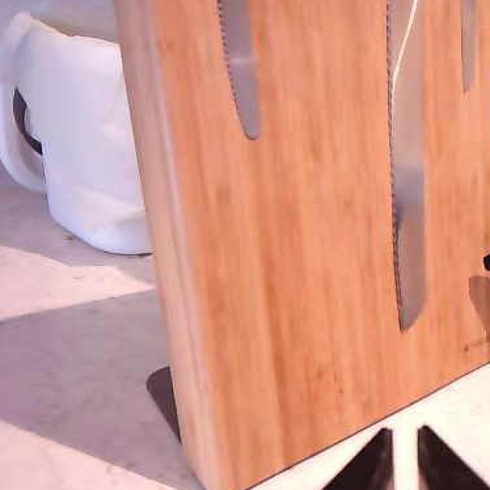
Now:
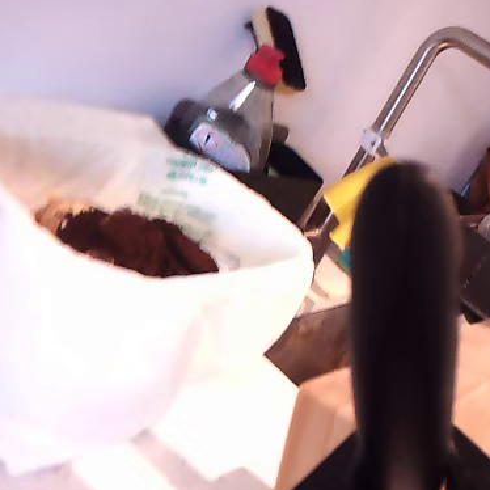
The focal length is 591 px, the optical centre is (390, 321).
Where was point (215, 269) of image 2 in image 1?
hidden
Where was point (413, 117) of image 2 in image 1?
hidden
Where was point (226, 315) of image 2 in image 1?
hidden
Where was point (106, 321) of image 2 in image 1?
[111, 80]
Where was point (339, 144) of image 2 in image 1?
hidden
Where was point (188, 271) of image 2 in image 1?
hidden
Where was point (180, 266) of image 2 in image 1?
hidden
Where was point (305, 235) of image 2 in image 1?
hidden
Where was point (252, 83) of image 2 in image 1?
out of view
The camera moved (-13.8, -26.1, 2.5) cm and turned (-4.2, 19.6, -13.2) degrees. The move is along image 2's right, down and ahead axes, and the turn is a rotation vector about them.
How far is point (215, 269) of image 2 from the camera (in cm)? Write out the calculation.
In image 1: hidden, so can't triangulate
Estimated depth ≈ 45.1 cm
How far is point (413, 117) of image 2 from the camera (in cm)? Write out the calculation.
In image 1: hidden, so can't triangulate
Estimated depth ≈ 102.0 cm
